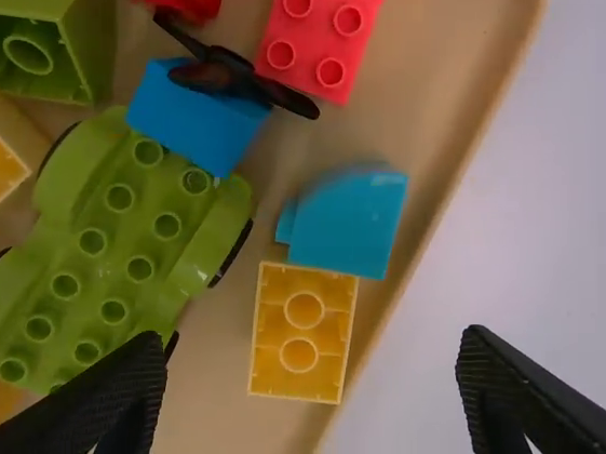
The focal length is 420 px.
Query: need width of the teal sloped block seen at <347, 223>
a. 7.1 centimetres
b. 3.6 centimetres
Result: b
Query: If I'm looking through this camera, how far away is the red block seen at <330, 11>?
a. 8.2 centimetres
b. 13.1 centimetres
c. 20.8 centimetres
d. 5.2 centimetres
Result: b
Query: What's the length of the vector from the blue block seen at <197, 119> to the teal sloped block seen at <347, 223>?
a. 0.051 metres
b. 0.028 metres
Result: a
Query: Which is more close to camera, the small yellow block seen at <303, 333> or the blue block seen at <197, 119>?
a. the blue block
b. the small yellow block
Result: a
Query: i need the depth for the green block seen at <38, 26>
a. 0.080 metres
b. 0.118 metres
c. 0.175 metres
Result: b
